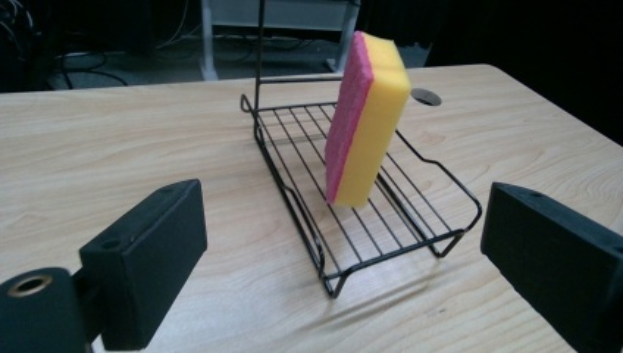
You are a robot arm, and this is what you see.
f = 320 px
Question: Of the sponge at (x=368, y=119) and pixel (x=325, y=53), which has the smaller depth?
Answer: the sponge at (x=368, y=119)

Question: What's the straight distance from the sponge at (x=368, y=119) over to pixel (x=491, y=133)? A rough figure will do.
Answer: ~0.33 meters

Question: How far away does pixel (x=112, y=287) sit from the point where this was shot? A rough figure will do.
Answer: ~0.06 meters

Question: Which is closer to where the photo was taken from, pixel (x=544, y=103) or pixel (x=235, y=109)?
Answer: pixel (x=235, y=109)

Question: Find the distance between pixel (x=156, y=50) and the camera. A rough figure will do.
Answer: ~1.71 meters

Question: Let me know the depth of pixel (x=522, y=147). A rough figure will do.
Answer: ~0.43 meters

